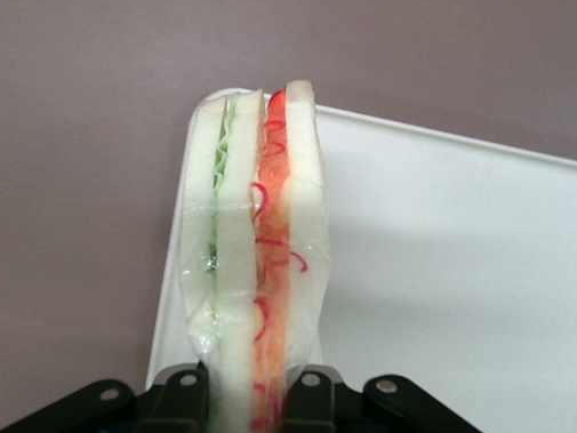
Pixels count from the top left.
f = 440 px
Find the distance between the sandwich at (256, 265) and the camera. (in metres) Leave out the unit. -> 0.124
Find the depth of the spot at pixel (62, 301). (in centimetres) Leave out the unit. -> 33.8
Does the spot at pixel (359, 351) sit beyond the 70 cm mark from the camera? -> No
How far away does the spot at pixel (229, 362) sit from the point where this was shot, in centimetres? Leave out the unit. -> 11.8
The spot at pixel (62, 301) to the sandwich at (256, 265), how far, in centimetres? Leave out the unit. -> 27.4
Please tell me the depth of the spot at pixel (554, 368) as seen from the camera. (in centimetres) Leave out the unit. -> 37.2
